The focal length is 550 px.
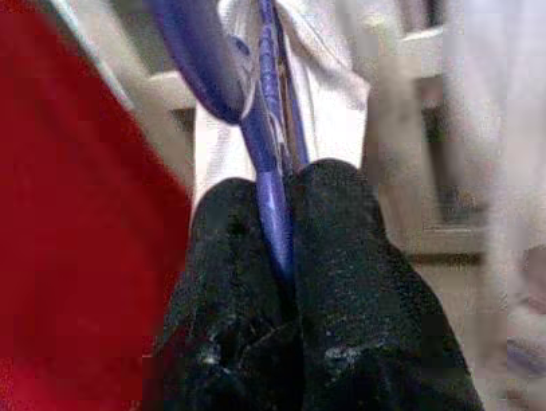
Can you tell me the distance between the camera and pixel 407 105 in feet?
2.48

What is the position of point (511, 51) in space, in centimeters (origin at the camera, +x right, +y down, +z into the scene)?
(10.8, -7.0, 24.5)

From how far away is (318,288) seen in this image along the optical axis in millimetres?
66

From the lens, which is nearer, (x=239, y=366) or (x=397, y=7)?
(x=239, y=366)

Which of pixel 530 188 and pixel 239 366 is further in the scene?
pixel 530 188

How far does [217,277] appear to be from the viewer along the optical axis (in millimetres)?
67

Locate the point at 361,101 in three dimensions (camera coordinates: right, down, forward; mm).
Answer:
(22, -26, 133)

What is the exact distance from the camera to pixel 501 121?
10.55 inches

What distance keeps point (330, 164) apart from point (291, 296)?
0.081 feet

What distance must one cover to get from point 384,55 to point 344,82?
604 millimetres

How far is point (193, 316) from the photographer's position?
0.06 metres

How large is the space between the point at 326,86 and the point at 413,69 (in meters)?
0.62

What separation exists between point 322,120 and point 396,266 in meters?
0.07

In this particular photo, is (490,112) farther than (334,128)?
Yes

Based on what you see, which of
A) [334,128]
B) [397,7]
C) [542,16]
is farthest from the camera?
[397,7]

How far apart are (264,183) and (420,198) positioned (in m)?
0.85

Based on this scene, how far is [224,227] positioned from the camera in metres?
0.07

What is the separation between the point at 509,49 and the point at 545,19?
27mm

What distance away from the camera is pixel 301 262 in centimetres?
7.1

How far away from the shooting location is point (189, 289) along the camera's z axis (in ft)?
0.22

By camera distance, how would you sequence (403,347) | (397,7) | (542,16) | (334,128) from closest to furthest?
(403,347) → (334,128) → (542,16) → (397,7)

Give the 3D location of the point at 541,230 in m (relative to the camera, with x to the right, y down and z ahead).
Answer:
(0.128, 0.011, 0.267)

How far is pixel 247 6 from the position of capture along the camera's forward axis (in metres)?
0.13
